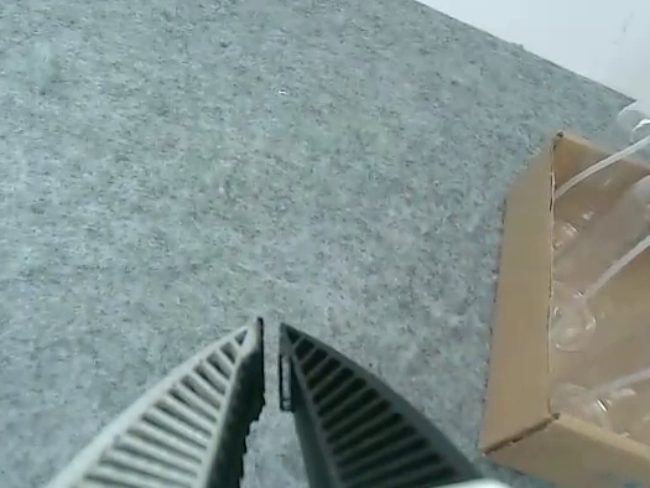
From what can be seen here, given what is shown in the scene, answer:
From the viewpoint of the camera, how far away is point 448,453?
0.089 meters

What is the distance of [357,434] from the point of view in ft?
0.316

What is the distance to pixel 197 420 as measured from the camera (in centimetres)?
9.8

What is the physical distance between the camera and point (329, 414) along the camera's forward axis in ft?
0.334

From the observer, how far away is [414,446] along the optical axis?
92 mm

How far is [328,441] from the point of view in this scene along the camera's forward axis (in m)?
0.096

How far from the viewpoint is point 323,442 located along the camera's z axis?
0.315 feet

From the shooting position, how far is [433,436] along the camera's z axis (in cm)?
9.3

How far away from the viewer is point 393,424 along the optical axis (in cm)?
9.7
